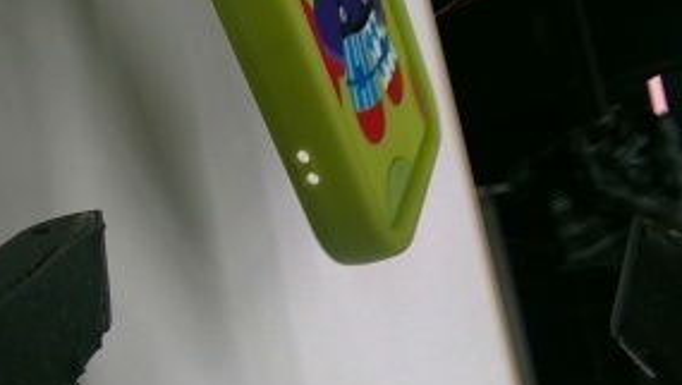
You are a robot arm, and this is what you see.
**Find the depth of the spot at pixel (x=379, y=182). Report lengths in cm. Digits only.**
10.4

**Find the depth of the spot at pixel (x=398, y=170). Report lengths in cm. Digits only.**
11.6

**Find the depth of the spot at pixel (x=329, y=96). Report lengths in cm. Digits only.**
9.3

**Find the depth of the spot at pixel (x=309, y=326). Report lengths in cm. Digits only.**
20.5

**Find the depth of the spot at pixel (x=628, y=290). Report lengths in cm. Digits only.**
8.9

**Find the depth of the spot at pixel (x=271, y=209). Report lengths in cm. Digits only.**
19.8

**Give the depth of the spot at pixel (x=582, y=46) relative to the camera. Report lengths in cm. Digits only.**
101.1

